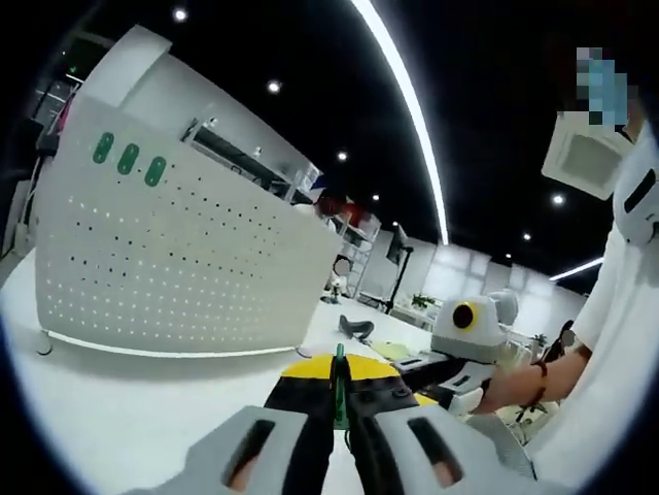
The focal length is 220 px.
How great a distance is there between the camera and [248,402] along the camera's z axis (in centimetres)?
29.8

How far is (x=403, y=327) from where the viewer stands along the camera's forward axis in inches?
61.34

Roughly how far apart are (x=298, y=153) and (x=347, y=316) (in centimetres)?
299.9

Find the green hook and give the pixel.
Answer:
(339, 387)

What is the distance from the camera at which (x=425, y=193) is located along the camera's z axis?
3.986m

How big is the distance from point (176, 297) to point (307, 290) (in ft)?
1.155

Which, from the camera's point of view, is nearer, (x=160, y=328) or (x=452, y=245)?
(x=160, y=328)

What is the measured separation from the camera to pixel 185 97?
162.9cm

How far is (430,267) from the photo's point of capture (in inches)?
223.00

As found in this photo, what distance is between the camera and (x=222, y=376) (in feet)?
1.102

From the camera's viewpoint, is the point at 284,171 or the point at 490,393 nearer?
the point at 490,393

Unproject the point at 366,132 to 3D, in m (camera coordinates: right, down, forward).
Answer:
(0.453, -1.766, 2.846)

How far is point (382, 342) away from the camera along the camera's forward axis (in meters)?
0.985

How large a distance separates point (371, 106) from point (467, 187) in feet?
7.052

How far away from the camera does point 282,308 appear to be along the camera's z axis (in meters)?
0.529

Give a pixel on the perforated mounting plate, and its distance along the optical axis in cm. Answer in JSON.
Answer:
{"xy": [175, 258], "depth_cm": 28.7}

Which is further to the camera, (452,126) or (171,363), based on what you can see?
(452,126)

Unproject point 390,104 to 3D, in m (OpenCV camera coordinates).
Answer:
(0.665, -1.771, 2.117)

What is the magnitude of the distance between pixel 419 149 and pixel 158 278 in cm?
332.8
